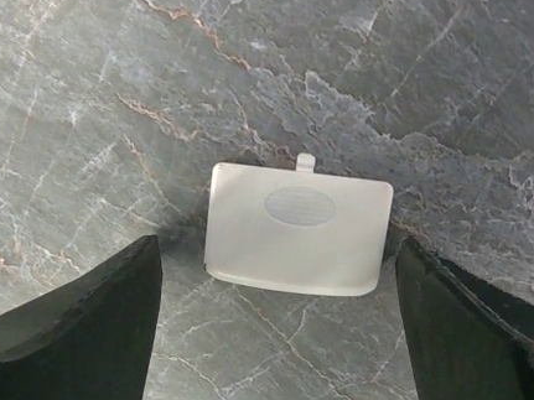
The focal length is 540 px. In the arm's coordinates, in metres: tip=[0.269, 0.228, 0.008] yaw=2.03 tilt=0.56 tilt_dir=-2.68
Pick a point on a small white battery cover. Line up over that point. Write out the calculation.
Small white battery cover: pixel (299, 229)
Going straight down, the gripper lands at: (279, 243)
Offset right in the picture ≈ 0.005 m
Offset up in the picture ≈ 0.004 m
Picture right, in the arm's axes = (cos(yaw), sin(yaw)) = (cos(2.03), sin(2.03)) = (-0.443, 0.896)
Picture up, in the arm's axes = (-sin(yaw), cos(yaw)) = (-0.896, -0.443)
Move = offset right × picture right + offset up × picture up = 0.005 × (-0.443, 0.896) + 0.004 × (-0.896, -0.443) = (-0.006, 0.003) m
Goal = tip + move = (0.269, 0.228) + (-0.006, 0.003) = (0.263, 0.231) m
Length of the move = √((-0.006)² + 0.003²) = 0.007 m
Lined up before moving (within 0.02 m)? 0.007 < 0.02, so yes
